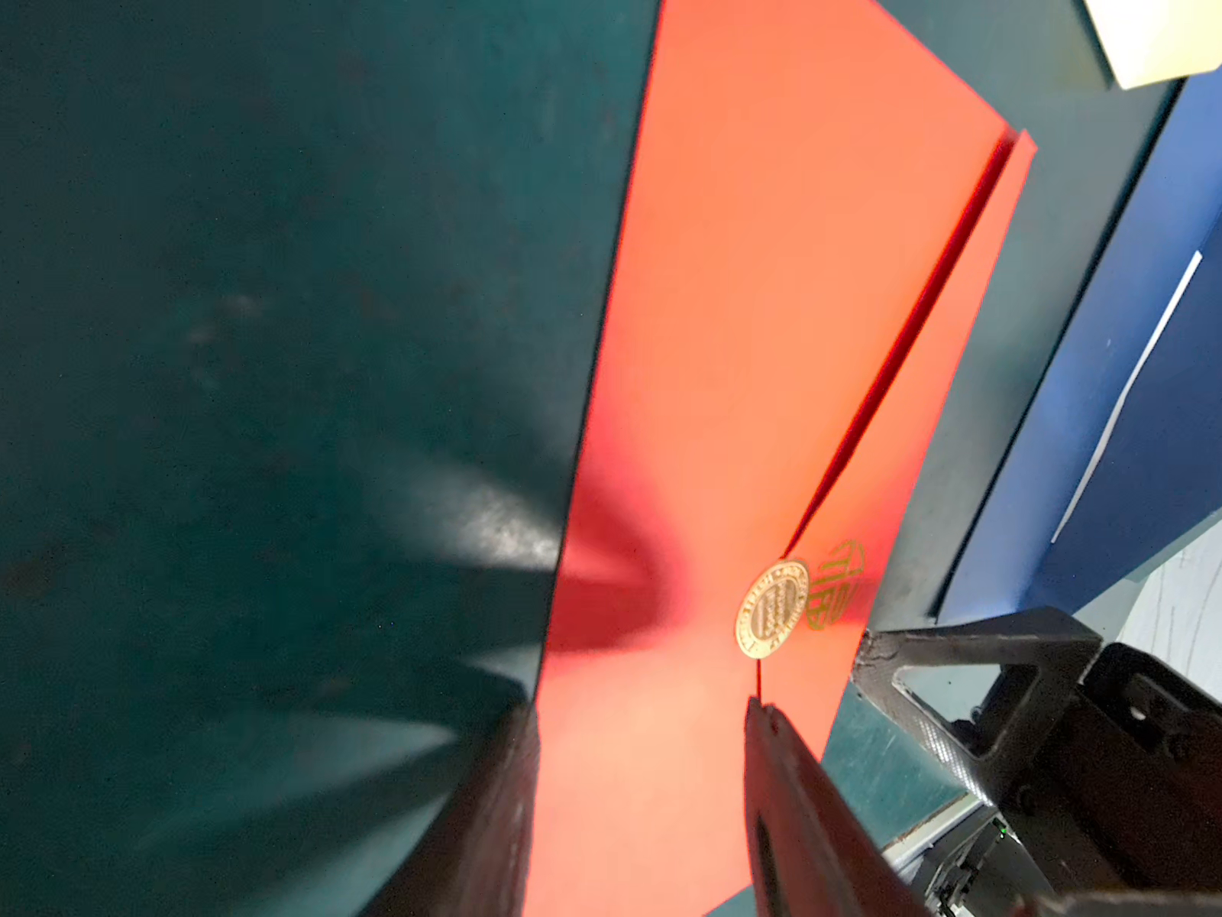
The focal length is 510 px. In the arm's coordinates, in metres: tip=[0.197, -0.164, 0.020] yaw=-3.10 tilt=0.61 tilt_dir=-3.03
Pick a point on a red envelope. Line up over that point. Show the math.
Red envelope: pixel (825, 183)
Spot straight below the gripper: (614, 689)
Offset right in the picture ~ 0.049 m
Offset up in the picture ~ 0.087 m
Picture right, in the arm's axes = (cos(yaw), sin(yaw)) = (cos(-3.10), sin(-3.10)) = (-0.999, -0.042)
Picture up, in the arm's axes = (-sin(yaw), cos(yaw)) = (0.042, -0.999)
Move = offset right * picture right + offset up * picture up = 0.049 * (-0.999, -0.042) + 0.087 * (0.042, -0.999) = (-0.045, -0.089) m
New position = tip + move = (0.197, -0.164) + (-0.045, -0.089) = (0.152, -0.253) m
Distance to move = sqrt((-0.045)**2 + (-0.089)**2) = 0.100 m
Lined up to begin with (within 0.02 m)? 0.100 >= 0.02, so no
